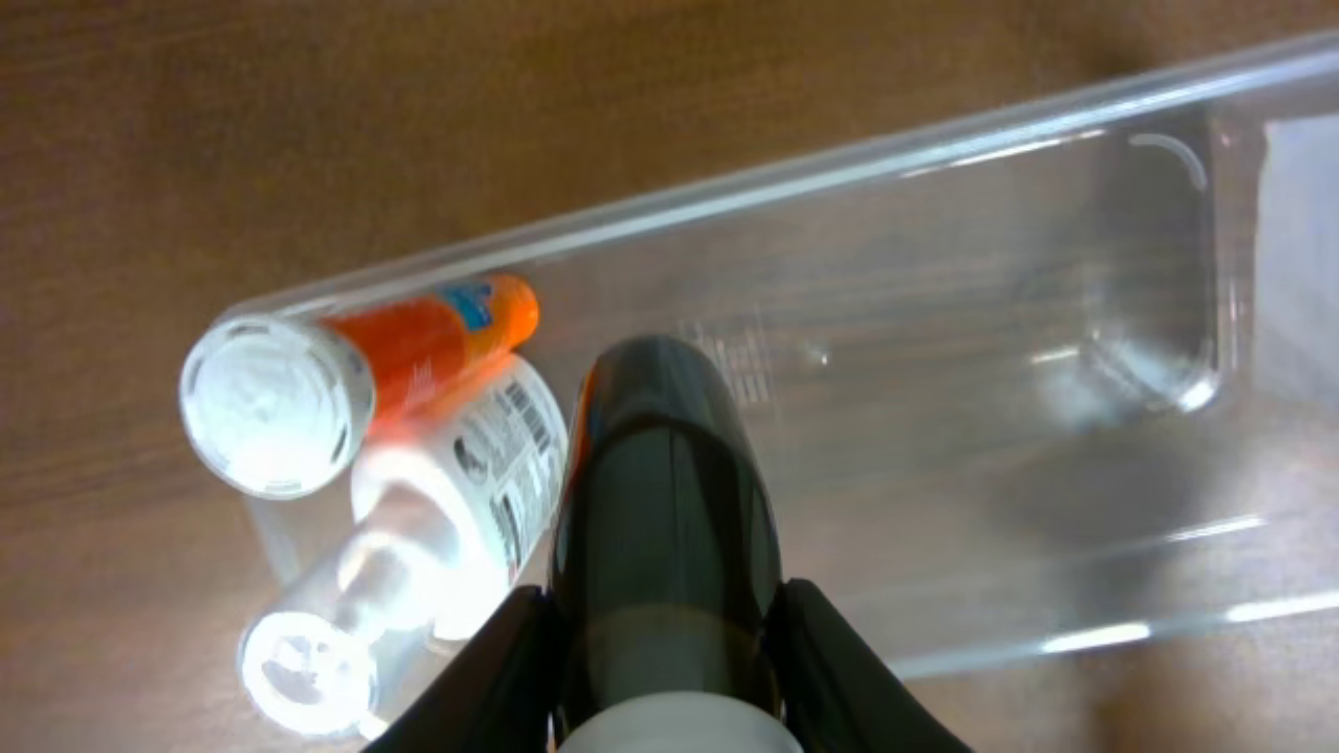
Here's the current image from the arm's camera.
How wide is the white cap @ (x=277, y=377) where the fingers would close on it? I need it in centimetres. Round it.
Roughly 3 centimetres
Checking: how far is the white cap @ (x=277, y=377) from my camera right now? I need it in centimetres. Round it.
Roughly 12 centimetres
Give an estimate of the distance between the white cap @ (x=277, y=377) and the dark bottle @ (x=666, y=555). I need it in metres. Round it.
Roughly 0.08 metres
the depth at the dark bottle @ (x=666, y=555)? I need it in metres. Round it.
Roughly 0.08 metres
